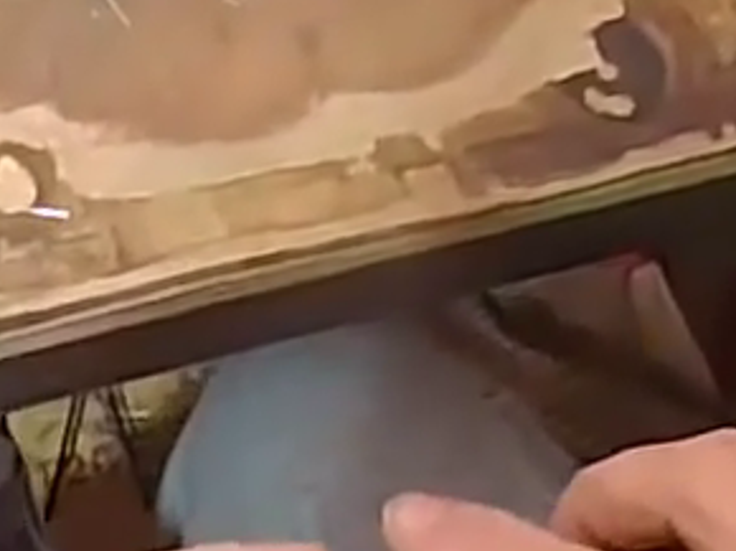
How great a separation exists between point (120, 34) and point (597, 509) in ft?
0.743

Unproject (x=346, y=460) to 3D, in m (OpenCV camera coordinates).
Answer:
(-0.007, 0.060, 0.530)

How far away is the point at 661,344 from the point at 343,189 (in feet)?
2.205

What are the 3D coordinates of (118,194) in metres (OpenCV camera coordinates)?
(-0.067, -0.022, 0.427)

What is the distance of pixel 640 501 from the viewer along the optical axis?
0.278 meters

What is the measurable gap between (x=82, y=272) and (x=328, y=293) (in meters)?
0.066

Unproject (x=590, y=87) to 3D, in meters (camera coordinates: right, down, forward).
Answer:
(0.061, -0.052, 0.443)

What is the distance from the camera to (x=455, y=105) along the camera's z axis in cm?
43.8

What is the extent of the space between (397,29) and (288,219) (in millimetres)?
68

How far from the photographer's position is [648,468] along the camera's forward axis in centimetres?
27.8

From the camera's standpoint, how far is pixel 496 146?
17.00 inches

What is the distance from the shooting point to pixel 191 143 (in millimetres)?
436

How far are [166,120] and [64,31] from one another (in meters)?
0.044

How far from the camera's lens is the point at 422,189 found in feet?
1.411

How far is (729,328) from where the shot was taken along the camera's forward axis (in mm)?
1142

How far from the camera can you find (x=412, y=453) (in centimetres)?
53.7

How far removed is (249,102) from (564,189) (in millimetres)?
90

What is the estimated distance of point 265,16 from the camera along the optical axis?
45.3 centimetres
